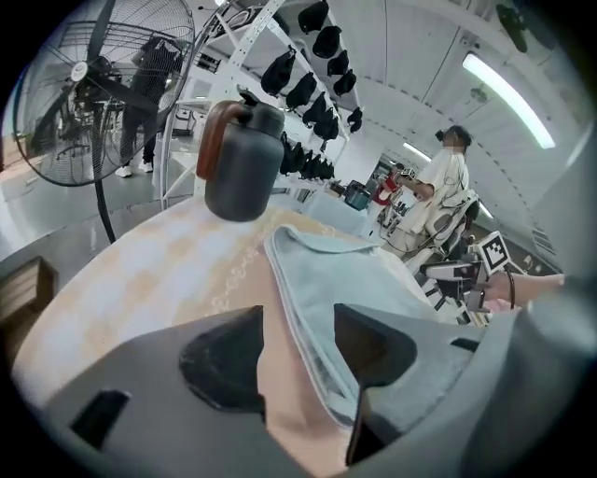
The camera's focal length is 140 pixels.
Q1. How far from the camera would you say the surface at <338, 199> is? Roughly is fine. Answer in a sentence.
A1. The distance between the lens and the surface at <338, 199> is 154 cm.

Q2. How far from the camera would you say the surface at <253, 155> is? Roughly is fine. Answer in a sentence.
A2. The distance between the lens and the surface at <253, 155> is 20 cm.

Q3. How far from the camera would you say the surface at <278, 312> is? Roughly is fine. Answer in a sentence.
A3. The distance between the lens and the surface at <278, 312> is 16 cm.

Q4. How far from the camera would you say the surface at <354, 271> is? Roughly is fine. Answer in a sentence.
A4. The distance between the lens and the surface at <354, 271> is 30 cm.

